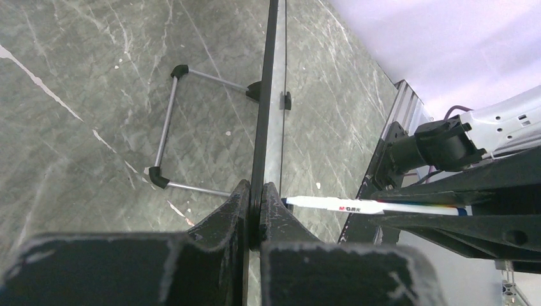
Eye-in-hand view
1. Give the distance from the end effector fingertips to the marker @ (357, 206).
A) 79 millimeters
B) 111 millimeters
A
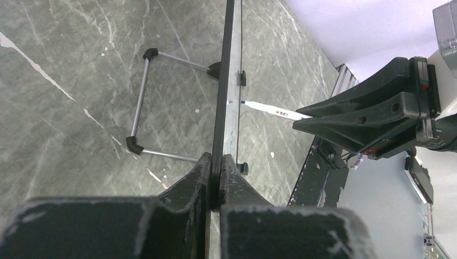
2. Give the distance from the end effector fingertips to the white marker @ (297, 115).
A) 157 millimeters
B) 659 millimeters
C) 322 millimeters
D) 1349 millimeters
A
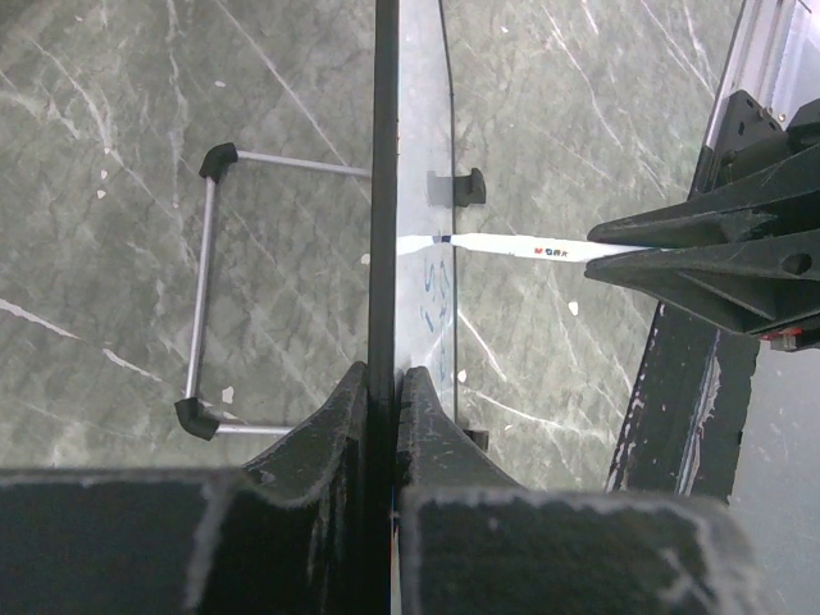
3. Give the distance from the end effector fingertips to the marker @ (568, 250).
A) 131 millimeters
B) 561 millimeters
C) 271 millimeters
A
